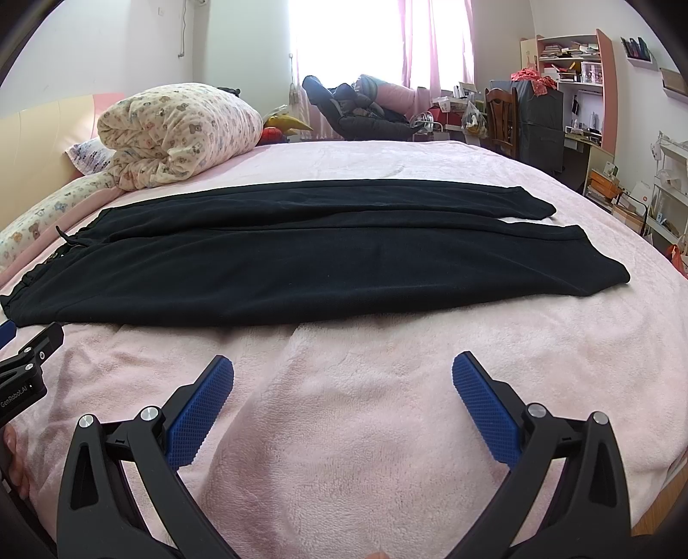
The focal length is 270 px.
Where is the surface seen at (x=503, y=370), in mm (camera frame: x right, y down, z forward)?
(86, 48, 119)

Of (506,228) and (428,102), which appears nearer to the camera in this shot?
(506,228)

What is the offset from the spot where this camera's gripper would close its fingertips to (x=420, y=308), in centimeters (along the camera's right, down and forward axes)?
(4.9, -1.8, 3.8)

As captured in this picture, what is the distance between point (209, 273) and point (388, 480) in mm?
210

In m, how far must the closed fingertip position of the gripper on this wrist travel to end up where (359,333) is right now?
0.03

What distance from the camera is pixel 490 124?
61.24 inches

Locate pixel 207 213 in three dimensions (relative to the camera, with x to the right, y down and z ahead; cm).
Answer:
(-17.4, -8.4, 30.0)

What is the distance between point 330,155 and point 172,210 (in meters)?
0.58

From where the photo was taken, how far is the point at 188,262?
23.1 centimetres

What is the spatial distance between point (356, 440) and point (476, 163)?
0.88 metres

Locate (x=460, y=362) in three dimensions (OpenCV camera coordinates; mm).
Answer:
(51, 36, 105)

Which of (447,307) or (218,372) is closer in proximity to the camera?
(218,372)

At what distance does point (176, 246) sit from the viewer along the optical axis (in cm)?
26.3

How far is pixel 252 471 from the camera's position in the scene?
0.278 ft

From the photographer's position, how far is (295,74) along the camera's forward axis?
182.4cm

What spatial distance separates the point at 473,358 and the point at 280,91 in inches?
102.71

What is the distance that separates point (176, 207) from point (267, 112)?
2.27 m

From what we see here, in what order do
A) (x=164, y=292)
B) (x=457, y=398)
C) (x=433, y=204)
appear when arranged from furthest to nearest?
(x=433, y=204) → (x=164, y=292) → (x=457, y=398)

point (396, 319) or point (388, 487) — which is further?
point (396, 319)

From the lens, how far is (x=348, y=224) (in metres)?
0.28

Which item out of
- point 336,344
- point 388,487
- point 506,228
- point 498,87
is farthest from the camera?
point 498,87

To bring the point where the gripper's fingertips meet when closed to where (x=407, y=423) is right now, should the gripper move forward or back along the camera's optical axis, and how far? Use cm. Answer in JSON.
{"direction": "back", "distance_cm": 2.5}

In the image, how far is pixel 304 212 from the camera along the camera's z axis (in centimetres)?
31.1

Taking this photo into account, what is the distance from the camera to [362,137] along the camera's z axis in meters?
1.50

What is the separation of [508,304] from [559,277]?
3.53 inches

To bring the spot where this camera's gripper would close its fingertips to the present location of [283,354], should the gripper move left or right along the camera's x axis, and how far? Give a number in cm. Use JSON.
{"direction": "left", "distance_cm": 3.5}

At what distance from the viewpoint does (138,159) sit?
63.4cm
